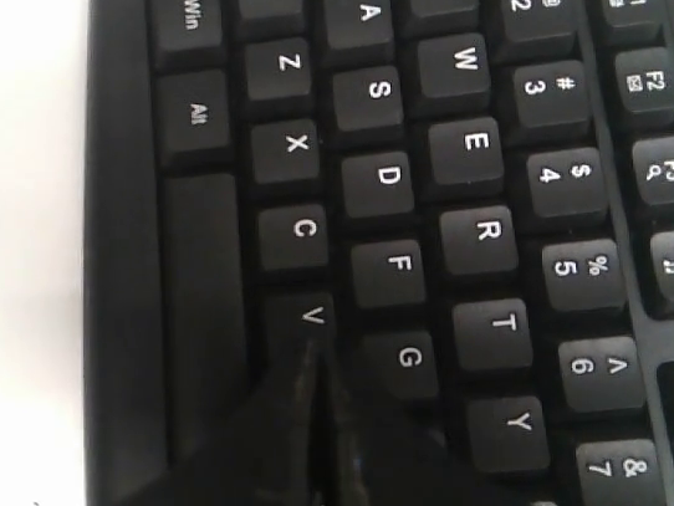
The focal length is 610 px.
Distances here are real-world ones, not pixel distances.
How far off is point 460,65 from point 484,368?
2.50 inches

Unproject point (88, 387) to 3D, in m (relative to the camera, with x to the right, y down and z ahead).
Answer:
(-0.054, 0.029, 0.133)

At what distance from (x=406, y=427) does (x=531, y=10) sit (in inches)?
3.73

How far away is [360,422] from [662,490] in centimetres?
6.8

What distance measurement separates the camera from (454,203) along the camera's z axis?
0.425ft

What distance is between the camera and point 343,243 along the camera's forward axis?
0.13 meters

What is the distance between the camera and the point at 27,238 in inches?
5.85

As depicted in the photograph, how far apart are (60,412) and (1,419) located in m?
0.01

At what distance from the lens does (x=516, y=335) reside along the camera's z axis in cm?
12.2

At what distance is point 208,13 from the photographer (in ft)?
0.45

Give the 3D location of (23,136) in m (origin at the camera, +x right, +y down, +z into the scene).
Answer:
(-0.079, -0.030, 0.152)

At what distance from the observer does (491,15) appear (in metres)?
0.13

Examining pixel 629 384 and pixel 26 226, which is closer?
pixel 629 384

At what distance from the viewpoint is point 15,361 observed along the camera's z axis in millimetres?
145

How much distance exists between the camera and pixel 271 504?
0.200 feet

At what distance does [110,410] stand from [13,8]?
108 mm

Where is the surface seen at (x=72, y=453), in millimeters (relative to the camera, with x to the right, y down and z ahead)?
(-61, 46, 141)

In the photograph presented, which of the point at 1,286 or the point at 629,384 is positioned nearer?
the point at 629,384

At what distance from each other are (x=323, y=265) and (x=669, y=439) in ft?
0.24

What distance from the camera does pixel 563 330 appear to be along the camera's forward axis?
12.3 cm

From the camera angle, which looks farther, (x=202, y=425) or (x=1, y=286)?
(x=1, y=286)
